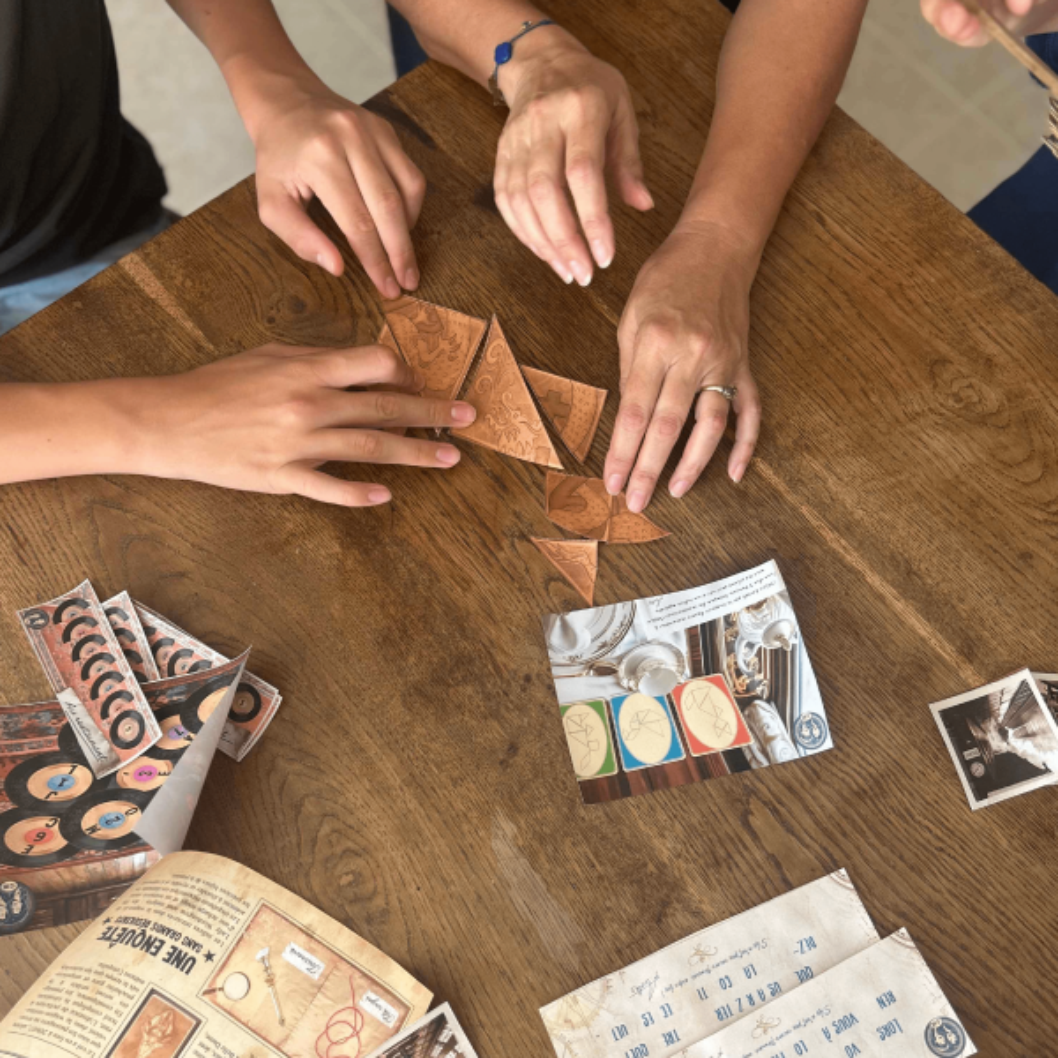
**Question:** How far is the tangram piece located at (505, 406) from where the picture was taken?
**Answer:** around 750 mm

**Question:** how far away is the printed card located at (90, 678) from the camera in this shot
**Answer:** around 693 mm

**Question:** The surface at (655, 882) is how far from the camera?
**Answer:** around 662 mm

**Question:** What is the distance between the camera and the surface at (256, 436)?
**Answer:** around 723 mm

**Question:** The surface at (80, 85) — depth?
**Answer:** around 894 mm

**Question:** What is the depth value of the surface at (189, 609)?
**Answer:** around 712 mm

